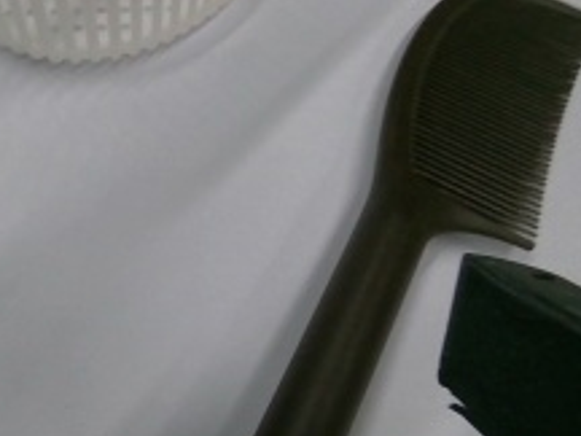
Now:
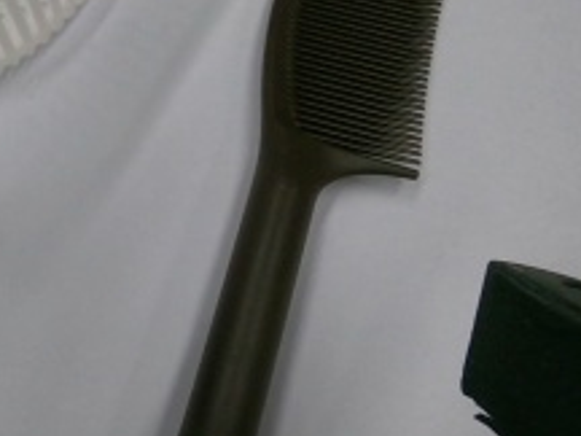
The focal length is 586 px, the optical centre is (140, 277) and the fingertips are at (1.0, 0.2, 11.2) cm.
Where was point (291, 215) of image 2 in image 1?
[401, 251]
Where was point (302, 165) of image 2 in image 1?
[416, 206]
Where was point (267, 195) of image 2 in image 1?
[378, 226]
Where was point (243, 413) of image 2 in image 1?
out of view
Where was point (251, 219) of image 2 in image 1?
[356, 248]
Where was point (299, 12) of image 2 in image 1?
[430, 69]
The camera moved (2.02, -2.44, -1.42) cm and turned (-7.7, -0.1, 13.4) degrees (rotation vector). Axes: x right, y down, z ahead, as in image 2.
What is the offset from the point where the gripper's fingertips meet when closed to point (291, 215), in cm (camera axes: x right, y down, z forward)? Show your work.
Same point in image 1: (401, 251)
Lens distortion: small
With the camera's turn undone = (401, 251) rotated by (7.7, 0.1, -13.4) degrees = (385, 110)
Parallax in y = 110 - 215 = -105 px
Pixels from centre = 110 - 277 = -167 px
Depth = (focal length · move down - pixels from centre · move ahead) / parallax = (586 · (-2.44) - (-167) · (-1.42)) / (-105) = (-1429.84 - 237.14) / (-105) = -1666.98 / (-105) = 15.9 cm
Right of the camera = (x - centre x) · depth / focal length = (291 - 140) · 15.9 / 586 = 4.1 cm
Down from the camera = (y - centre y) · depth / focal length = (215 - 277) · 15.9 / 586 = -1.7 cm
Offset = (right, down, depth) - fingertips = (4.1, -1.7, 15.9) - (1.0, 0.2, 11.2) = (3.1, -1.9, 4.7) cm
Between the fingers? no
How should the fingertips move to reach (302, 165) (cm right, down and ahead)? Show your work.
Same point in image 1: (416, 206)
Lens distortion: small
With the camera's turn undone = (416, 206) rotated by (7.7, 0.1, -13.4) degrees = (392, 60)
Parallax in y = 60 - 165 = -105 px
Pixels from centre = 60 - 277 = -217 px
Depth = (focal length · move down - pixels from centre · move ahead) / parallax = (586 · (-2.44) - (-217) · (-1.42)) / (-105) = (-1429.84 - 308.14) / (-105) = -1737.98 / (-105) = 16.6 cm
Right of the camera = (x - centre x) · depth / focal length = (302 - 140) · 16.6 / 586 = 4.6 cm
Down from the camera = (y - centre y) · depth / focal length = (165 - 277) · 16.6 / 586 = -3.2 cm
Offset = (right, down, depth) - fingertips = (4.6, -3.2, 16.6) - (1.0, 0.2, 11.2) = (3.6, -3.4, 5.4) cm
Between the fingers? no
